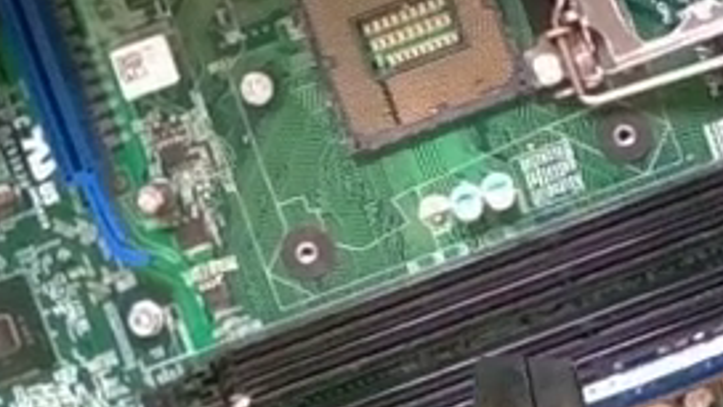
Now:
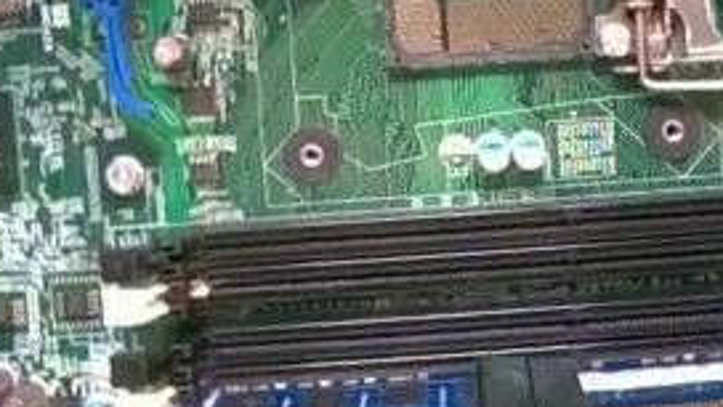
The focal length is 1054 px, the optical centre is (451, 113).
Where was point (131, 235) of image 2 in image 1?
[167, 370]
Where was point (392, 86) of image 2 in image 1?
[360, 169]
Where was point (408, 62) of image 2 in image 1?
[367, 144]
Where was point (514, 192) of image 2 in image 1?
[497, 232]
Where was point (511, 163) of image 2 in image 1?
[486, 207]
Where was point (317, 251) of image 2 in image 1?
[336, 337]
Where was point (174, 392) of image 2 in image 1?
out of view
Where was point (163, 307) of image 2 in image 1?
out of view
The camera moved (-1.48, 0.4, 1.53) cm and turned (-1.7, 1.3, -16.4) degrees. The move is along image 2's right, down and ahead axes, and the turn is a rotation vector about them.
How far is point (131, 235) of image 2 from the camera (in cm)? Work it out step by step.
Same point in image 1: (167, 370)
Lens distortion: small
Corrected for the turn = (167, 370) rotated by (1.7, -1.3, 16.4) degrees = (86, 245)
Shift in x = 86 − 131 = -45 px
Pixels from centre = 86 − 451 = -365 px
Depth = (focal length × move right − pixels from centre × move ahead) ÷ shift = (1054 × (-1.48) − (-365) × 1.53) ÷ (-45) = (-1559.92 − (-558.45)) ÷ (-45) = -1001.47 ÷ (-45) = 22.3 cm
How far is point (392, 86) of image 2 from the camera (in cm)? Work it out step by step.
Same point in image 1: (360, 169)
Lens distortion: small
Corrected for the turn = (360, 169) rotated by (1.7, -1.3, 16.4) degrees = (329, 107)
Shift in x = 329 − 392 = -63 px
Pixels from centre = 329 − 451 = -122 px
Depth = (focal length × move right − pixels from centre × move ahead) ÷ shift = (1054 × (-1.48) − (-122) × 1.53) ÷ (-63) = (-1559.92 − (-186.66)) ÷ (-63) = -1373.26 ÷ (-63) = 21.8 cm
